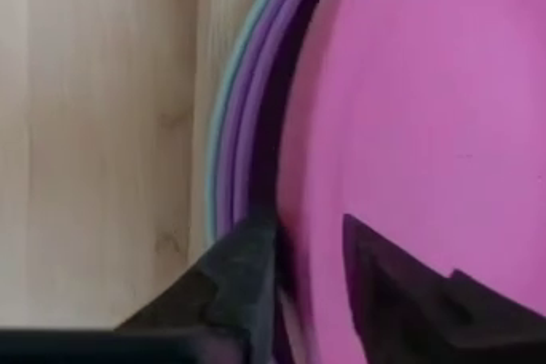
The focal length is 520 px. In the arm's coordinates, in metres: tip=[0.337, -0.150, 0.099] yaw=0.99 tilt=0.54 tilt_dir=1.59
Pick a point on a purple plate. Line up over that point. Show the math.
Purple plate: at (248, 147)
Where the gripper would land: (300, 222)
Gap right in the picture ≈ -0.008 m
Gap up in the picture ≈ 0.015 m
Picture right, in the arm's axes = (cos(yaw), sin(yaw)) = (cos(0.99), sin(0.99)) = (0.549, 0.836)
Picture up, in the arm's axes = (-sin(yaw), cos(yaw)) = (-0.836, 0.549)
Move = gap right × picture right + gap up × picture up = -0.008 × (0.549, 0.836) + 0.015 × (-0.836, 0.549) = (-0.017, 0.002) m
Target = tip + move = (0.337, -0.150) + (-0.017, 0.002) = (0.320, -0.148) m
Distance to move = √((-0.017)² + 0.002²) = 0.017 m
Lined up before moving (within 0.02 m)? 0.017 < 0.02, so yes
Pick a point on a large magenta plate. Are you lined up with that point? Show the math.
Large magenta plate: at (489, 117)
Where the gripper would land: (300, 222)
Gap right in the picture ≈ 0.088 m
Gap up in the picture ≈ 0.021 m
Picture right, in the arm's axes = (cos(yaw), sin(yaw)) = (cos(0.99), sin(0.99)) = (0.549, 0.836)
Picture up, in the arm's axes = (-sin(yaw), cos(yaw)) = (-0.836, 0.549)
Move = gap right × picture right + gap up × picture up = 0.088 × (0.549, 0.836) + 0.021 × (-0.836, 0.549) = (0.031, 0.085) m
Target = tip + move = (0.337, -0.150) + (0.031, 0.085) = (0.368, -0.065) m
Distance to move = √(0.031² + 0.085²) = 0.090 m
Lined up (within 0.02 m)? 0.090 ≥ 0.02, so no
